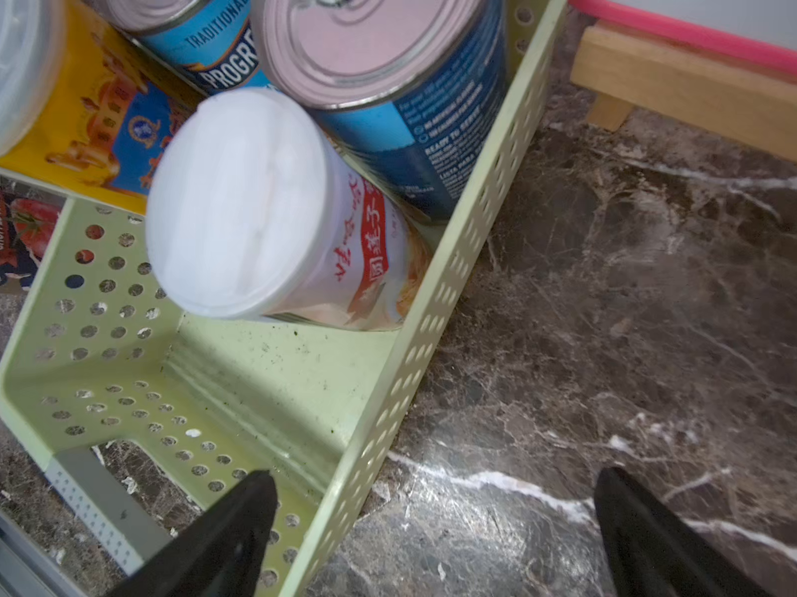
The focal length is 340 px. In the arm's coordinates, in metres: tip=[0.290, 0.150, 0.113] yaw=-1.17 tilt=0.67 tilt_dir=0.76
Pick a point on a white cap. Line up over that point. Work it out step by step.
White cap: at (240, 214)
Spot straight below the gripper: (481, 423)
Offset right in the image ≈ -0.048 m
Offset up in the image ≈ 0.071 m
Image right, in the arm's axes = (cos(yaw), sin(yaw)) = (cos(-1.17), sin(-1.17)) = (0.390, -0.921)
Image up, in the arm's axes = (-sin(yaw), cos(yaw)) = (0.921, 0.390)
Move = offset right × image right + offset up × image up = -0.048 × (0.390, -0.921) + 0.071 × (0.921, 0.390) = (0.047, 0.072) m
Goal = tip + move = (0.290, 0.150) + (0.047, 0.072) = (0.337, 0.222) m
Distance to move = √(0.047² + 0.072²) = 0.086 m
Lined up already (within 0.02 m)? 0.086 ≥ 0.02, so no
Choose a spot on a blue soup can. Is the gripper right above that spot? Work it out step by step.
Blue soup can: at (197, 34)
Spot straight below the gripper: (481, 423)
Offset right in the image ≈ -0.095 m
Offset up in the image ≈ 0.154 m
Image right, in the arm's axes = (cos(yaw), sin(yaw)) = (cos(-1.17), sin(-1.17)) = (0.390, -0.921)
Image up, in the arm's axes = (-sin(yaw), cos(yaw)) = (0.921, 0.390)
Move = offset right × image right + offset up × image up = -0.095 × (0.390, -0.921) + 0.154 × (0.921, 0.390) = (0.105, 0.148) m
Goal = tip + move = (0.290, 0.150) + (0.105, 0.148) = (0.395, 0.298) m
Distance to move = √(0.105² + 0.148²) = 0.181 m
Lined up (within 0.02 m)? 0.181 ≥ 0.02, so no
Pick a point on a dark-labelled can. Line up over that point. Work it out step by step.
Dark-labelled can: at (392, 69)
Spot straight below the gripper: (481, 423)
Offset right in the image ≈ -0.008 m
Offset up in the image ≈ 0.114 m
Image right, in the arm's axes = (cos(yaw), sin(yaw)) = (cos(-1.17), sin(-1.17)) = (0.390, -0.921)
Image up, in the arm's axes = (-sin(yaw), cos(yaw)) = (0.921, 0.390)
Move = offset right × image right + offset up × image up = -0.008 × (0.390, -0.921) + 0.114 × (0.921, 0.390) = (0.102, 0.052) m
Goal = tip + move = (0.290, 0.150) + (0.102, 0.052) = (0.392, 0.202) m
Distance to move = √(0.102² + 0.052²) = 0.114 m
Lined up already (within 0.02 m)? 0.114 ≥ 0.02, so no
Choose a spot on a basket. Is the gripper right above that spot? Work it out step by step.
Basket: at (230, 396)
Spot straight below the gripper: (481, 423)
Offset right in the image ≈ -0.179 m
Offset up in the image ≈ 0.008 m
Image right, in the arm's axes = (cos(yaw), sin(yaw)) = (cos(-1.17), sin(-1.17)) = (0.390, -0.921)
Image up, in the arm's axes = (-sin(yaw), cos(yaw)) = (0.921, 0.390)
Move = offset right × image right + offset up × image up = -0.179 × (0.390, -0.921) + 0.008 × (0.921, 0.390) = (-0.062, 0.168) m
Goal = tip + move = (0.290, 0.150) + (-0.062, 0.168) = (0.228, 0.318) m
Distance to move = √((-0.062)² + 0.168²) = 0.179 m
Lined up (within 0.02 m)? 0.179 ≥ 0.02, so no
